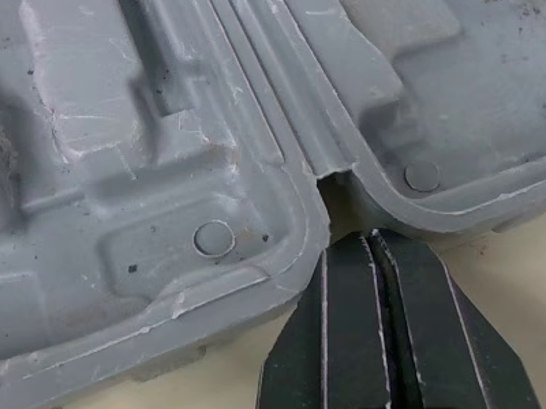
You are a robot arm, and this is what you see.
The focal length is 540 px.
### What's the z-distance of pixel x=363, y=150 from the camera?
9.7 centimeters

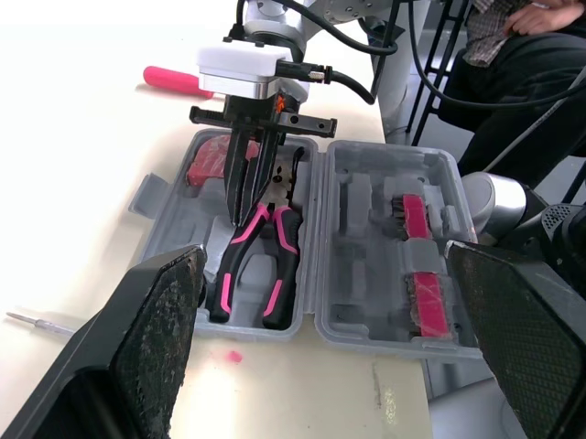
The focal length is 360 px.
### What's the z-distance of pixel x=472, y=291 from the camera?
9.0 centimeters

